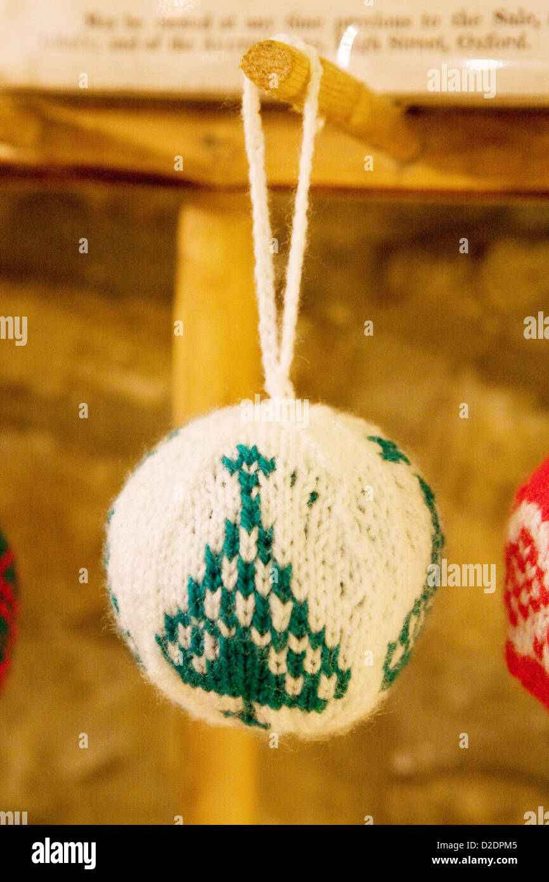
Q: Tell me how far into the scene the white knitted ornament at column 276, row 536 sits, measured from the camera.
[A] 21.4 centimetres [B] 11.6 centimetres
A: [A] 21.4 centimetres
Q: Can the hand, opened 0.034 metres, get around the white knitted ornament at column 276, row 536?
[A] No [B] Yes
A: [A] No
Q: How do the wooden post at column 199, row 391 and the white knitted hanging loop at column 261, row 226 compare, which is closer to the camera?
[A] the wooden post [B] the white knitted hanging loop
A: [B] the white knitted hanging loop
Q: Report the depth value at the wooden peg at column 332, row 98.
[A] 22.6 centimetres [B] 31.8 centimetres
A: [A] 22.6 centimetres
